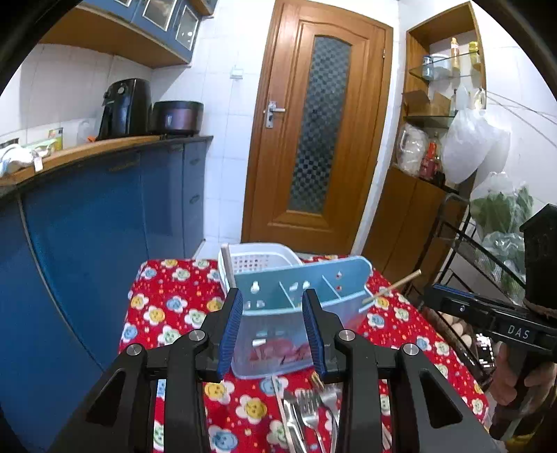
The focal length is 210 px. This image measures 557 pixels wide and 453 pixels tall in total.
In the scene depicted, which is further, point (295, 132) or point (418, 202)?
point (295, 132)

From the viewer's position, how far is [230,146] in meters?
1.324

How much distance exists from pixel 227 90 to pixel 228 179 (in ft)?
2.064

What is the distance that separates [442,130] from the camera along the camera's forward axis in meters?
0.828

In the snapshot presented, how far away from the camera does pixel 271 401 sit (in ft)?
0.721

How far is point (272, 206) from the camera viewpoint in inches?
58.74

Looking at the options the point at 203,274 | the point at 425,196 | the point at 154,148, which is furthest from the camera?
the point at 425,196

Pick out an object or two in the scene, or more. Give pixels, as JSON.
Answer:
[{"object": "blue utensil caddy", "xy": [299, 293]}]

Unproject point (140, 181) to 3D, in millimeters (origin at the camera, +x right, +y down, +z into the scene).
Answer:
(-467, -202, 630)

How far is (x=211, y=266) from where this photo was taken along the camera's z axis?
1.513 ft

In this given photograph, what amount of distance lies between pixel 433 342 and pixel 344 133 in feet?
4.343

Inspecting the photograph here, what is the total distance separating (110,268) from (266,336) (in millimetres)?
586

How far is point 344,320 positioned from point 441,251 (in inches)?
31.31

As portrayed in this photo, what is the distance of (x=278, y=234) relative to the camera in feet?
5.203

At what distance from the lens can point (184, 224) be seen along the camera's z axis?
3.788 feet

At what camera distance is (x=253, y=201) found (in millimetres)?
1476

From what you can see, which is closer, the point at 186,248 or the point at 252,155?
the point at 186,248

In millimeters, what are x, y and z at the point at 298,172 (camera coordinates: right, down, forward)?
(165, -444, 1394)
